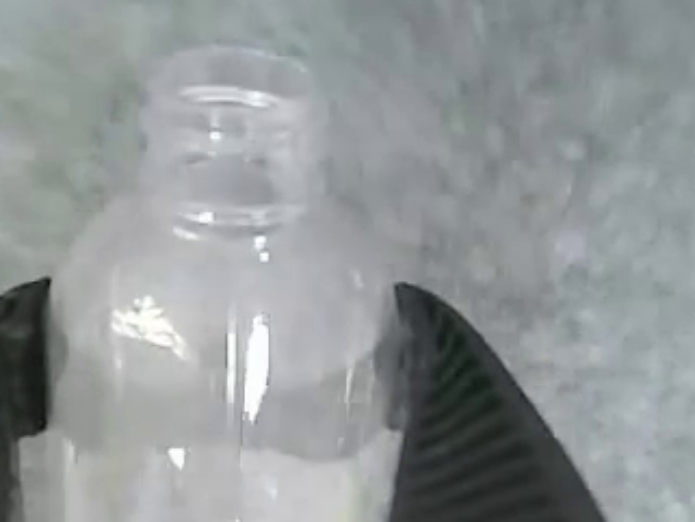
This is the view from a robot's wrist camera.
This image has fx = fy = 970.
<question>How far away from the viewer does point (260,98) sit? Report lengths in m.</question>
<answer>0.202</answer>
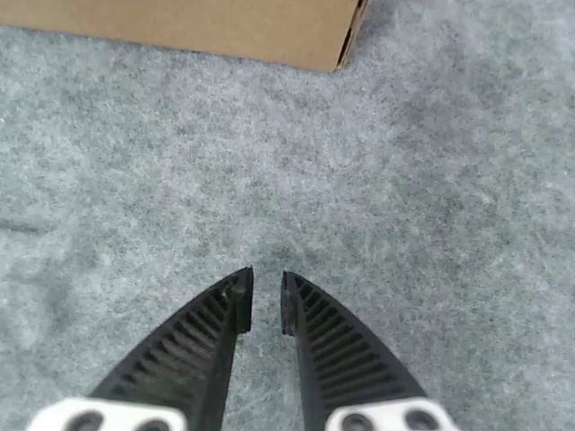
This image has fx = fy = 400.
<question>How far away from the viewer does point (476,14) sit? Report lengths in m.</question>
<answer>0.162</answer>
